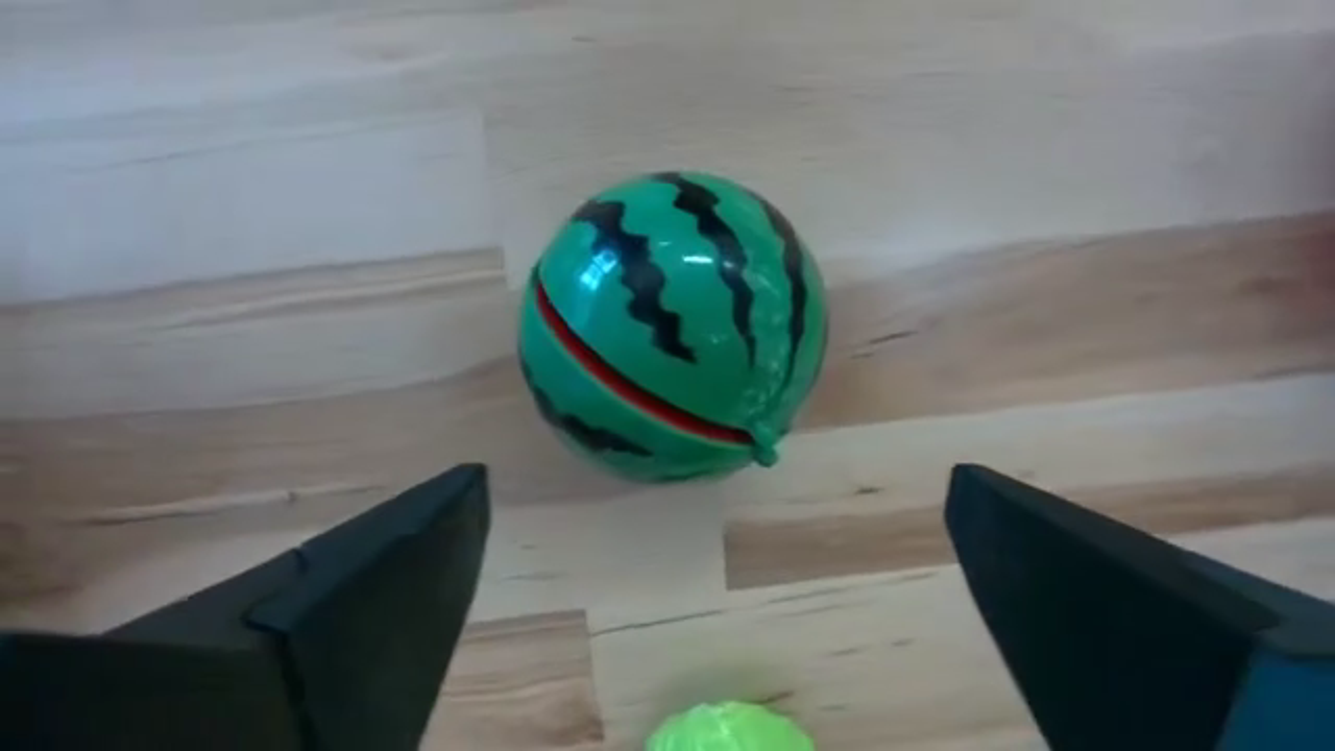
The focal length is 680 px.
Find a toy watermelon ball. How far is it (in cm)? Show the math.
Pixel: (674, 330)
Opposite edges: (539, 261), (807, 391)
Size in the image = √((807 − 539)² + (391 − 261)²) = 298 px
Actual size ≈ 5.7 cm
Depth = focal length × actual size ÷ size in the image = 680 × 5.7 ÷ 298 = 13.0 cm
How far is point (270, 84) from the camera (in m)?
0.16
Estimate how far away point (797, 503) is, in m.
0.19
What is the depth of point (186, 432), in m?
0.17
